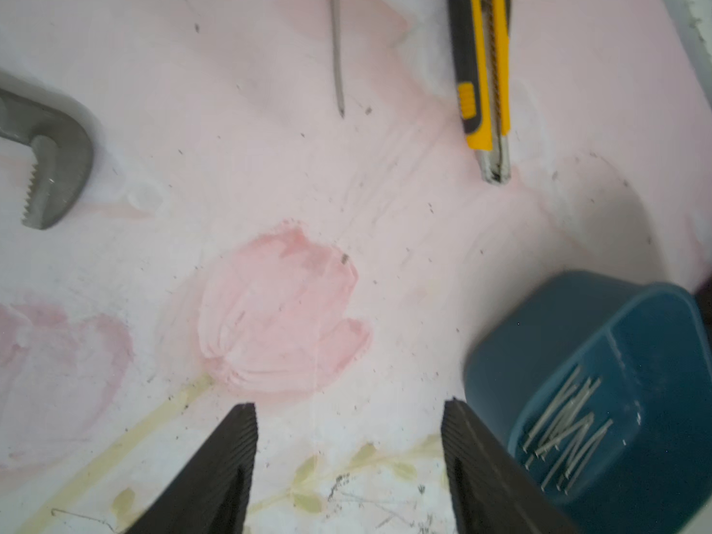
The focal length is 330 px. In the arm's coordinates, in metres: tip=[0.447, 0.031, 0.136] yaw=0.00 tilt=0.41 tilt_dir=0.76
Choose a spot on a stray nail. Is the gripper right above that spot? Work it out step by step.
Stray nail: at (336, 40)
Going straight down, the gripper lands at: (293, 289)
Offset right in the image ≈ 0.026 m
Offset up in the image ≈ 0.132 m
Image right, in the arm's axes = (cos(yaw), sin(yaw)) = (cos(0.00), sin(0.00)) = (1.000, 0.000)
Image up, in the arm's axes = (-sin(yaw), cos(yaw)) = (0.000, 1.000)
Move = offset right × image right + offset up × image up = 0.026 × (1.000, 0.000) + 0.132 × (0.000, 1.000) = (0.026, 0.132) m
Target = tip + move = (0.447, 0.031) + (0.026, 0.132) = (0.473, 0.163) m
Length of the move = √(0.026² + 0.132²) = 0.135 m
Lined up (within 0.02 m)? 0.135 ≥ 0.02, so no
